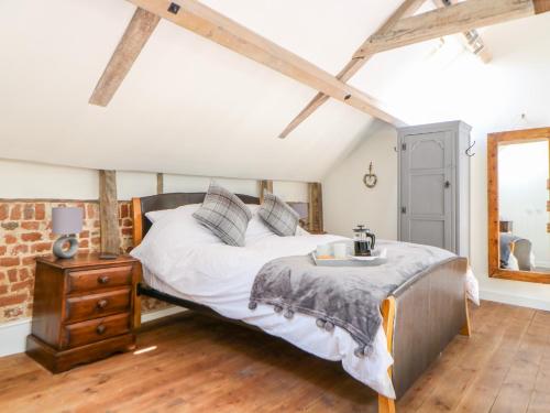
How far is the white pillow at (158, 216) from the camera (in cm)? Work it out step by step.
Opposite edges: (144, 215), (173, 210)
Real size ~ 26.6 cm
Size in pixels = sqrt((173 - 144)**2 + (215 - 210)**2) = 29 px
Focal length ~ 370 px
Distance = focal length * real size / size in pixels = 370 * 26.6 / 29 = 339.4 cm
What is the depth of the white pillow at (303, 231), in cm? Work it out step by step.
Opposite edges: (295, 234), (310, 234)
Real size ~ 17.8 cm
Size in pixels = 310 - 295 = 15 px
Distance = focal length * real size / size in pixels = 370 * 17.8 / 15 = 439.1 cm
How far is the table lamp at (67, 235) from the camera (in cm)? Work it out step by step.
Opposite edges: (67, 206), (67, 258)
Real size ~ 37.7 cm
Size in pixels = 258 - 206 = 52 px
Distance = focal length * real size / size in pixels = 370 * 37.7 / 52 = 268.3 cm
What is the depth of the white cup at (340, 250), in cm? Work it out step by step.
Opposite edges: (340, 241), (340, 259)
Real size ~ 11.9 cm
Size in pixels = 259 - 241 = 18 px
Distance = focal length * real size / size in pixels = 370 * 11.9 / 18 = 244.6 cm
